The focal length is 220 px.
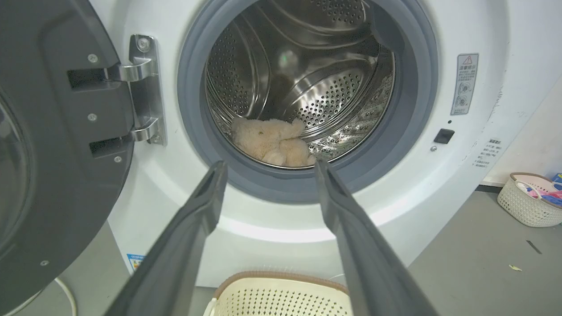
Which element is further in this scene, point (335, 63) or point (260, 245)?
point (335, 63)

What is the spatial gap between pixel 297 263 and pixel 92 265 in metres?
0.510

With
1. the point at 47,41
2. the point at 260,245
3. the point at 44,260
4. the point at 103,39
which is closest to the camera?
the point at 47,41

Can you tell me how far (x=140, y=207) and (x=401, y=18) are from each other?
1.474 ft

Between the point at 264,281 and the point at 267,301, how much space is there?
0.070 meters

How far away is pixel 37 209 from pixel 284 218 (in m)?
0.328

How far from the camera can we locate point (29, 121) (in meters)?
0.174

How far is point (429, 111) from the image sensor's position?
0.295 metres

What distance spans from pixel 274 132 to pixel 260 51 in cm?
25.5

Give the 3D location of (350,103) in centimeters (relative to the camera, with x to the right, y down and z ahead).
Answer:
(20.9, -16.6, 66.1)

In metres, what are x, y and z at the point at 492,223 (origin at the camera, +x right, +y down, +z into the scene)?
(0.909, 0.285, 0.920)

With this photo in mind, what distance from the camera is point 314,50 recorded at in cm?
59.1

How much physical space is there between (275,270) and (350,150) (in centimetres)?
29.4

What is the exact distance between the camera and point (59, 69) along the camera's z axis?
0.568 ft

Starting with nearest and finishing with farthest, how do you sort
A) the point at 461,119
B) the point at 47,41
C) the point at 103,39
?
the point at 47,41 < the point at 103,39 < the point at 461,119

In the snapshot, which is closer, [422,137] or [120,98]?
[120,98]

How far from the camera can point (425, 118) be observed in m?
0.298

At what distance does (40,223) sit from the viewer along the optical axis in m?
0.217

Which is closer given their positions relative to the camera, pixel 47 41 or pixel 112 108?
pixel 47 41

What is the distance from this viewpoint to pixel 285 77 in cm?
63.2

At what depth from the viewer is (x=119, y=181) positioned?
0.853 feet

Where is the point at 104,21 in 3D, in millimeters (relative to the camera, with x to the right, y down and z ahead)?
(-180, -139, 206)

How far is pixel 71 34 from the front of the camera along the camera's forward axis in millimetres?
168
